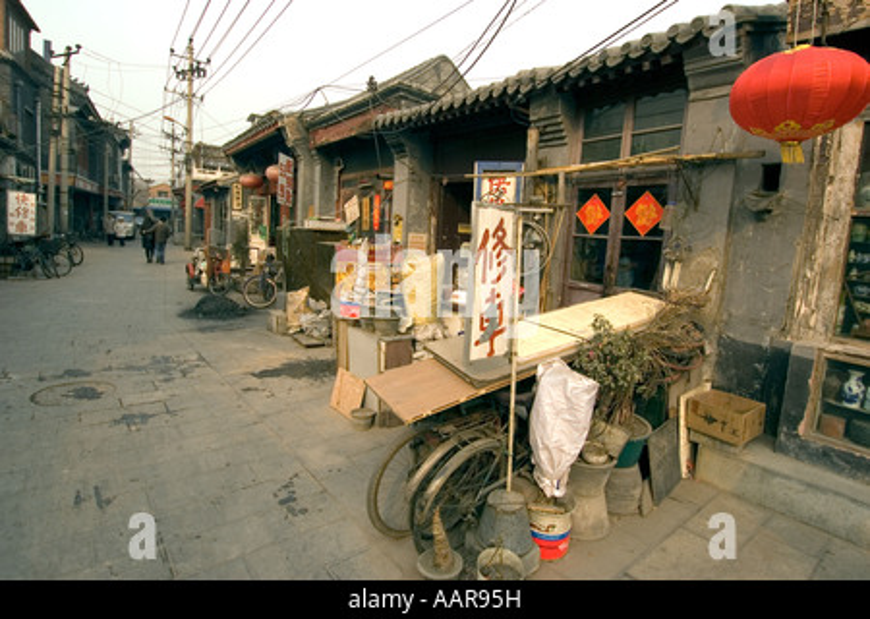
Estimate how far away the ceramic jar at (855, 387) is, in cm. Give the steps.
Edges: (857, 370), (850, 407)
Actual span: about 36.5 cm
Apparent span = sqrt((857 - 850)^2 + (407 - 370)^2) = 38 px
Focal length: about 480 px
Distance = focal length * actual span / apparent span = 480 * 36.5 / 38 = 461.1 cm
